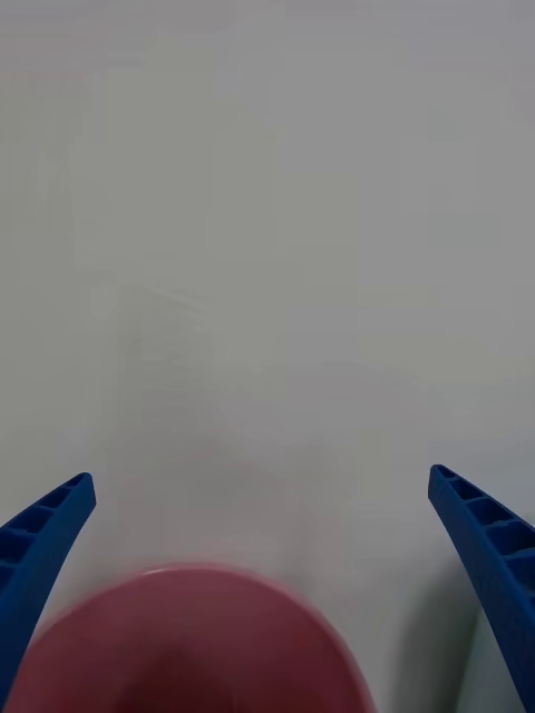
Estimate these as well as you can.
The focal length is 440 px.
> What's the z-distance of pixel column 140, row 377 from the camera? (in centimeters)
23.2 cm
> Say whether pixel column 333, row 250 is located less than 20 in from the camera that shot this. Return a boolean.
true
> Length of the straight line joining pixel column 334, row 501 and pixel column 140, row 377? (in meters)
0.139 m
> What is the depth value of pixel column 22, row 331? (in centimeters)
21.9 cm
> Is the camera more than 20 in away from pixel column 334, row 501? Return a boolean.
false
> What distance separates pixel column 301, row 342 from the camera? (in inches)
9.1 in
